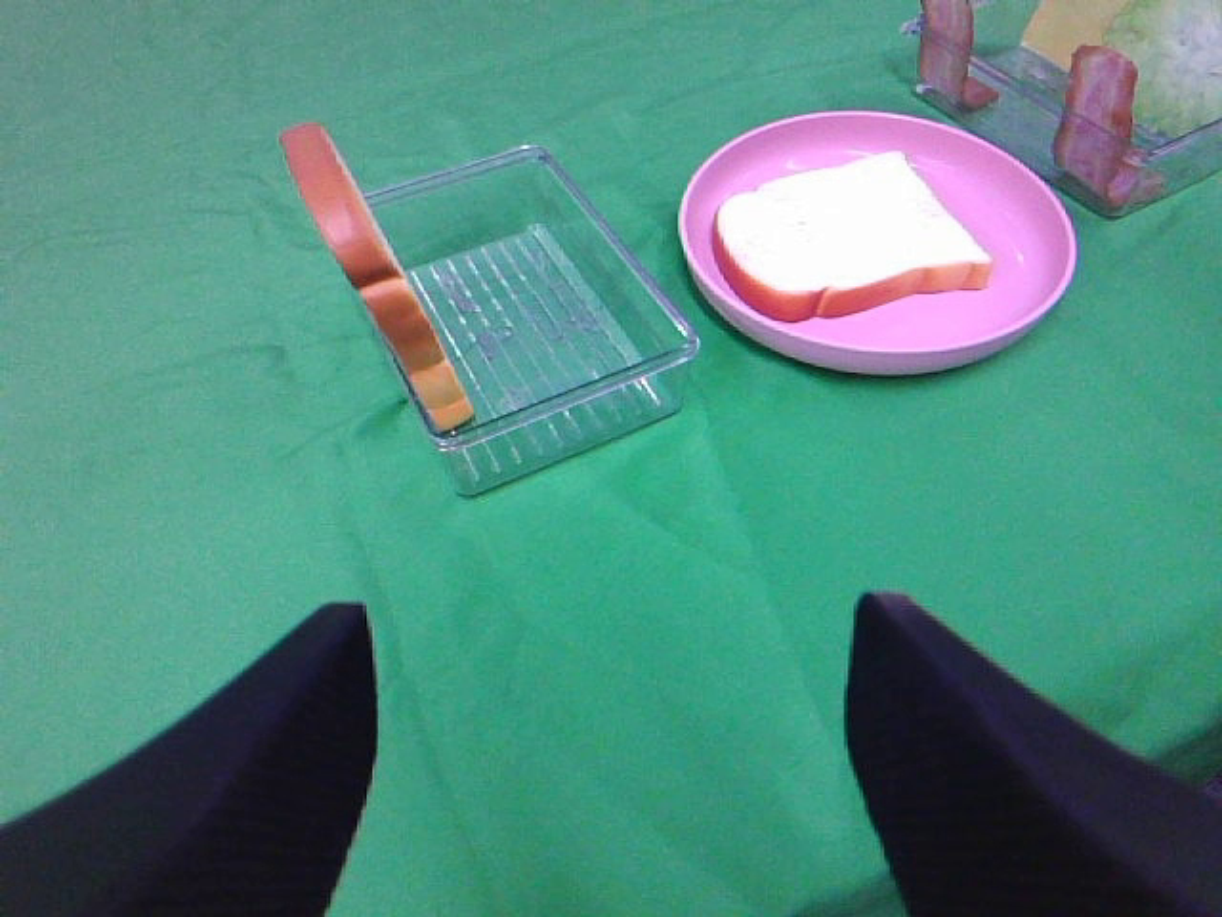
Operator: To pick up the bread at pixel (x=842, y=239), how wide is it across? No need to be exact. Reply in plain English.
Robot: The physical width of the bread at pixel (x=842, y=239) comes out to 13 cm.
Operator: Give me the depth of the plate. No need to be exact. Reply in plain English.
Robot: From the lens, the plate is about 50 cm away.
